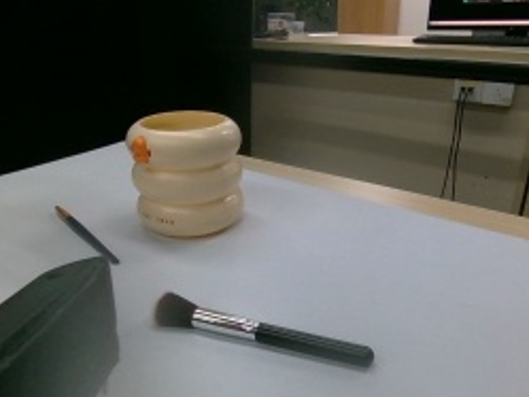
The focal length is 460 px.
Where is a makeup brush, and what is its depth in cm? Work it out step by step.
Location: (264, 332)
Opposite edges: (155, 307), (372, 352)
Span in the image = sqrt((372 - 155)^2 + (352 - 307)^2) = 222 px
Real span ≈ 14.3 cm
Distance from the camera = focal length * real span / span in the image = 460 * 14.3 / 222 = 29.6 cm
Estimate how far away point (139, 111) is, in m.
1.25
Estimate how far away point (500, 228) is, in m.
0.49
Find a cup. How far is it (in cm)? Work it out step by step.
Location: (188, 173)
Opposite edges: (131, 175), (240, 172)
Span in the image = sqrt((240 - 131)^2 + (175 - 172)^2) = 109 px
Real span ≈ 9.6 cm
Distance from the camera = focal length * real span / span in the image = 460 * 9.6 / 109 = 40.5 cm
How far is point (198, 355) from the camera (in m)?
0.28
